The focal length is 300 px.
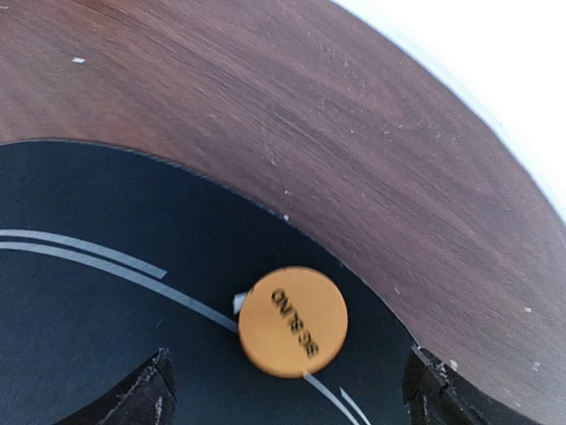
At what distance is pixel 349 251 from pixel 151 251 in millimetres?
91

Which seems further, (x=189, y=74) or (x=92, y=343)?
(x=189, y=74)

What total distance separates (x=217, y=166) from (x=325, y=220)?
56 millimetres

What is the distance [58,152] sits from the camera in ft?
0.375

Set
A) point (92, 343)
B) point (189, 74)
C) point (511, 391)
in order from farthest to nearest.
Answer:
point (511, 391) → point (189, 74) → point (92, 343)

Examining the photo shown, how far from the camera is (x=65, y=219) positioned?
111 mm

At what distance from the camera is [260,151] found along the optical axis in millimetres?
139

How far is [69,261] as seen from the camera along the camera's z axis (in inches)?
4.30

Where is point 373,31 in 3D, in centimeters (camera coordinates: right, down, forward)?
(5.8, -11.9, 17.1)

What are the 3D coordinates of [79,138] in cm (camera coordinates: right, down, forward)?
(-10.1, -3.5, 11.9)

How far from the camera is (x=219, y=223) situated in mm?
128

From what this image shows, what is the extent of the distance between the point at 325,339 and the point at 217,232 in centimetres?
6.8

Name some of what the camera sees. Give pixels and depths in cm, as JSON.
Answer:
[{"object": "orange button disc", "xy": [293, 321], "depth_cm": 12.5}]

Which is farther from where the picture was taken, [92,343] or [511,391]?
[511,391]

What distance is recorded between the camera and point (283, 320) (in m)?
0.124

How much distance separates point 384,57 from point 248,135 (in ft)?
0.345

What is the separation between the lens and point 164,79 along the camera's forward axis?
0.439 ft

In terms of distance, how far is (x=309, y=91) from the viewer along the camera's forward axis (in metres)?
0.151
